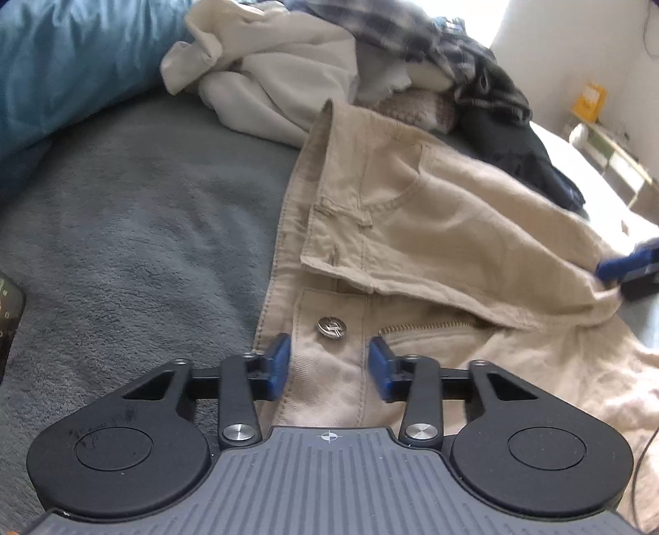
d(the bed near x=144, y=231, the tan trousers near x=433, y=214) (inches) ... 8.2
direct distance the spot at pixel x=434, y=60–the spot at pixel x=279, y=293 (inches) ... 15.5
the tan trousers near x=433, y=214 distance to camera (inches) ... 8.6
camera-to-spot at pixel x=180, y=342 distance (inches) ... 5.8
